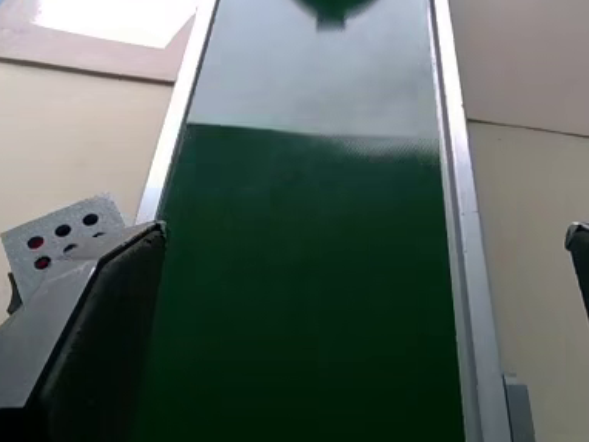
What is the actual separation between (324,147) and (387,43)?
0.055m

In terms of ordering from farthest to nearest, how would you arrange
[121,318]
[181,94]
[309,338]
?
1. [181,94]
2. [309,338]
3. [121,318]

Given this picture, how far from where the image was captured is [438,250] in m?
0.165

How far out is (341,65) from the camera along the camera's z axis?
211 millimetres

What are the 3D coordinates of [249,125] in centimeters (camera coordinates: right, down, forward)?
(-1.5, -3.1, 19.5)

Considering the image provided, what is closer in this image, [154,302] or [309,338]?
[154,302]

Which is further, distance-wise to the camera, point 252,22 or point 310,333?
point 252,22

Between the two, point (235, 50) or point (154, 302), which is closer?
point (154, 302)

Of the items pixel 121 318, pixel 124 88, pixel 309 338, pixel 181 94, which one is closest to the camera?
pixel 121 318

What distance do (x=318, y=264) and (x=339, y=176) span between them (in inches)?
1.25

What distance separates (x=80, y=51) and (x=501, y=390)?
0.259 metres

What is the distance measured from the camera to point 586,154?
10.17 inches

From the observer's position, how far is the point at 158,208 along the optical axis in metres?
0.175

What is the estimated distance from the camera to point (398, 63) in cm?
21.0

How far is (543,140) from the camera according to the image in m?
0.264

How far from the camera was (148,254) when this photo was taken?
9.6cm

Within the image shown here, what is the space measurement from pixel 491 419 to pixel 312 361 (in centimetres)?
4.3

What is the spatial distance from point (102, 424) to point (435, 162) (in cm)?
13.5

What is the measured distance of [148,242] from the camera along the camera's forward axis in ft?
0.317

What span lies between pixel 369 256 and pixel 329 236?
0.013 meters

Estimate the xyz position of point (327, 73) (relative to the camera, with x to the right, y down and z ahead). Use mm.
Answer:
(11, -51, 209)

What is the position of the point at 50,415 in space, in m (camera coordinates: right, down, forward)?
(-0.024, 0.019, 0.061)

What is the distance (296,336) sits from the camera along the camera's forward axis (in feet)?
0.493
